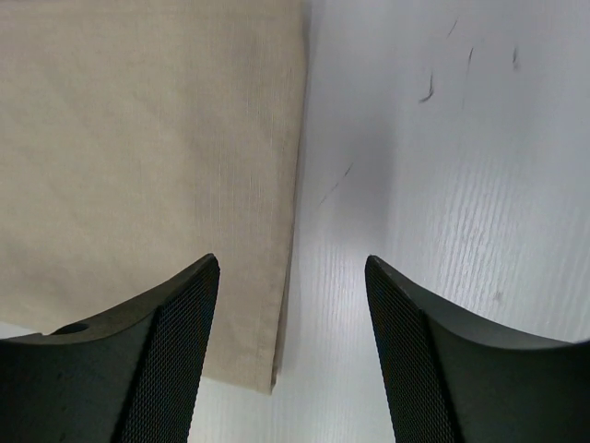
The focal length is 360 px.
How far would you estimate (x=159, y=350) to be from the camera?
0.086 m

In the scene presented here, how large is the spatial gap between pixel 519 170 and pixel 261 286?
0.161 meters

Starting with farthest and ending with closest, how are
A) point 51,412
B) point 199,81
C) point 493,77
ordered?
point 199,81
point 493,77
point 51,412

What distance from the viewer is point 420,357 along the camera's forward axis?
0.085 metres

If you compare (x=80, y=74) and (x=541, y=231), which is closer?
(x=541, y=231)

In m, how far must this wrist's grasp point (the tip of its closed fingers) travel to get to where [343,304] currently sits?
0.086

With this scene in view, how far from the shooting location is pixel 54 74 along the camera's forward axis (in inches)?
9.25

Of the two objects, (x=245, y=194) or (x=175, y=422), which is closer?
(x=175, y=422)

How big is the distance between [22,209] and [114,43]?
14.6 cm

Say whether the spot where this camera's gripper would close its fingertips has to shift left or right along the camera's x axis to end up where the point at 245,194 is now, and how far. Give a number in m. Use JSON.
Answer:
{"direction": "left", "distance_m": 0.028}

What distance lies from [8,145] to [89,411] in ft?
0.902

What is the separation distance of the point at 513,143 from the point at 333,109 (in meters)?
0.093

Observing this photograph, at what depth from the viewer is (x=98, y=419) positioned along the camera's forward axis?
0.065 meters

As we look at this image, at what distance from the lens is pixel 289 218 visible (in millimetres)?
218

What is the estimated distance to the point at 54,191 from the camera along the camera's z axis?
10.12 inches

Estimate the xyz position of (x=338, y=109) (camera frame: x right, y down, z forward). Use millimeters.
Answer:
(23, -61, 197)

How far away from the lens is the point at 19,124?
25.1 cm

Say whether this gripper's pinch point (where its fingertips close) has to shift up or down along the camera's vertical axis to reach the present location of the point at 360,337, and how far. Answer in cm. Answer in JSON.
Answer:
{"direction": "down", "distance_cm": 5.4}

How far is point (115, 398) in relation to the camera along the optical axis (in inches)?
2.63

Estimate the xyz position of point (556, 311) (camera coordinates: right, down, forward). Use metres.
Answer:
(0.140, 0.049, 0.193)

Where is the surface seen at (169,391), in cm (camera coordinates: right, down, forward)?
(-3.3, 4.4, 9.3)

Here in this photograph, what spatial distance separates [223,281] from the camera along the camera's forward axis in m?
0.239

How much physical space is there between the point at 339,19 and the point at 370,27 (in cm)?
1.6

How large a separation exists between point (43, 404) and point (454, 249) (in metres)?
0.192

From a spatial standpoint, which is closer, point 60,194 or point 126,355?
point 126,355

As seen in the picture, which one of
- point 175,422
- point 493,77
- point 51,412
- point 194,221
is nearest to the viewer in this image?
point 51,412

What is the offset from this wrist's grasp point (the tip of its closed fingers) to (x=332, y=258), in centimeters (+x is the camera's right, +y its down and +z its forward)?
(2.4, 0.5, 6.8)
